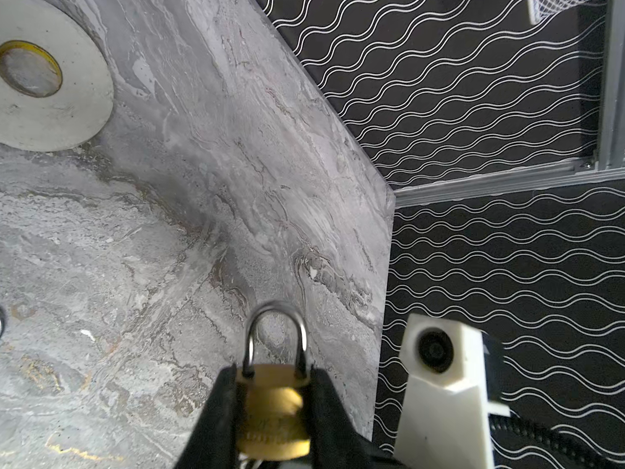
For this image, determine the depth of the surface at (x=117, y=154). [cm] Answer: 24.9cm
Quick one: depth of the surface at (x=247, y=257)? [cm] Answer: 37.6cm
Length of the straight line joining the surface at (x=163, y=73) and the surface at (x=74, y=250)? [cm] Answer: 19.9cm
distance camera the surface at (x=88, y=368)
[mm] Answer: 225mm
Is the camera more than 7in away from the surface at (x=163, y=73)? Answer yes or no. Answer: yes
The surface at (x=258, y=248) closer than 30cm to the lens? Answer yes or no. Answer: no
